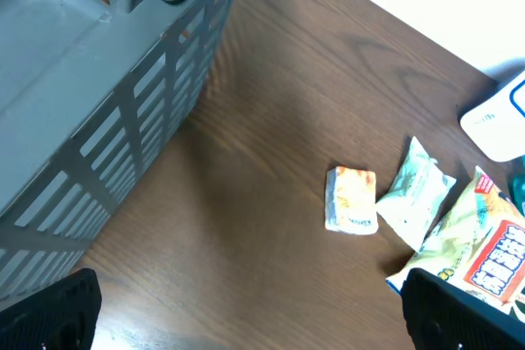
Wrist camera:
If I want the jaws centered on the grey slatted plastic basket at (63, 191) vertically in the wrist view, how far up or down do I go in mm? Count up as positive.
+9
find the forward offset of the grey slatted plastic basket at (63, 191) from the fingertips along the tool axis
Measure in mm.
44
What's the spacing between the jaw tips and the yellow snack bag at (484, 246) in mm?
366
Relative to the gripper, is the grey slatted plastic basket at (63, 191) on the left? (Y/N)
Y
